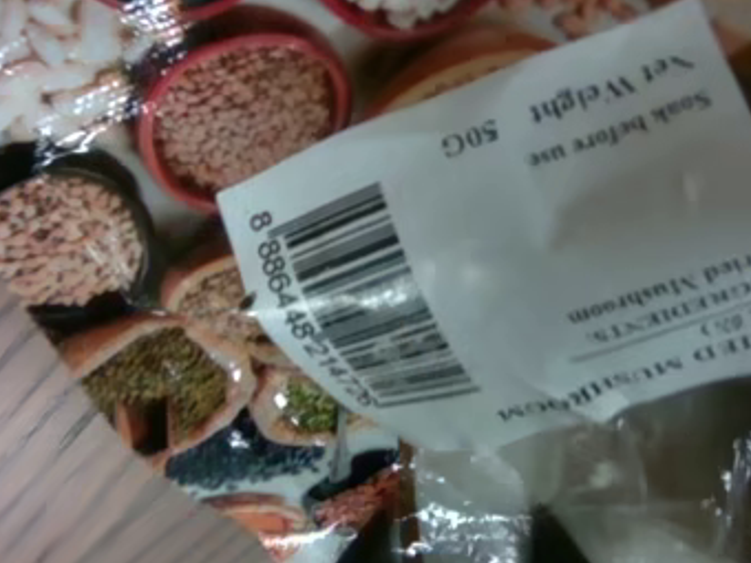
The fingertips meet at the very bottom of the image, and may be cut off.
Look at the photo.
The lateral offset of the printed white label at (522, 257) from the gripper fingertips is 0.7 cm right.
Looking through the wrist camera, the vertical separation between the gripper's forward line and the printed white label at (522, 257) is 3.9 cm up.
